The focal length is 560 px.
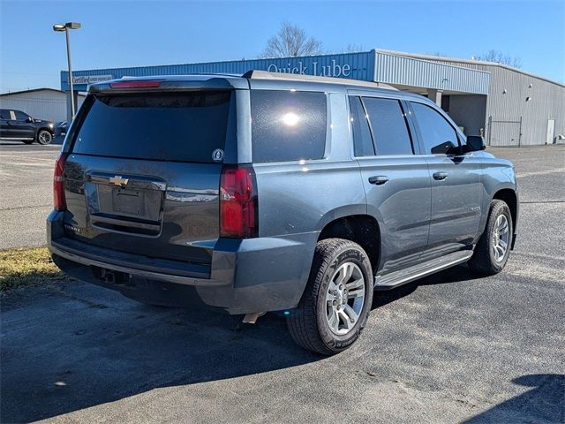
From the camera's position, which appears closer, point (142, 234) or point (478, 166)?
point (142, 234)

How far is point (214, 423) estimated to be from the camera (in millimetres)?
3232

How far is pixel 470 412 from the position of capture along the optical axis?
3.39 m

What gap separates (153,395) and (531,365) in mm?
2650

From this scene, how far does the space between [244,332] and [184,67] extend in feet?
113

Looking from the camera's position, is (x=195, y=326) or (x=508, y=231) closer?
(x=195, y=326)

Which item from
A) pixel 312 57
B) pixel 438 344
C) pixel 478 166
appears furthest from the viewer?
pixel 312 57

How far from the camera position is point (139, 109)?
3973 mm

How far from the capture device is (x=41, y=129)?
31969 mm

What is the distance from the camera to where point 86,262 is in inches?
159

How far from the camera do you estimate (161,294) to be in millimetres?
3662

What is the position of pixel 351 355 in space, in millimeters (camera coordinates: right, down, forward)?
(519, 1074, 4207)

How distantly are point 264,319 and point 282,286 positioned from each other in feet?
4.44

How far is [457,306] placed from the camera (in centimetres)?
529

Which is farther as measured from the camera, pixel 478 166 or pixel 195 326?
pixel 478 166

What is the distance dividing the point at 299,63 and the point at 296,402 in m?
28.8

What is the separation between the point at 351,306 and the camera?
4.37 m

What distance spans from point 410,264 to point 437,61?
33681 mm

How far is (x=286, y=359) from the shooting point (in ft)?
13.5

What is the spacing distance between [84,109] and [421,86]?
30816 millimetres

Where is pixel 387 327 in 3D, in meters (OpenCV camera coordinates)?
(0.89, 0.98, 4.76)

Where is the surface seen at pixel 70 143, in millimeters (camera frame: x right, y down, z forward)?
(-1674, -540, 4430)

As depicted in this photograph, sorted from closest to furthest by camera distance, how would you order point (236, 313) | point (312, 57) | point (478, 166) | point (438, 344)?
point (236, 313), point (438, 344), point (478, 166), point (312, 57)
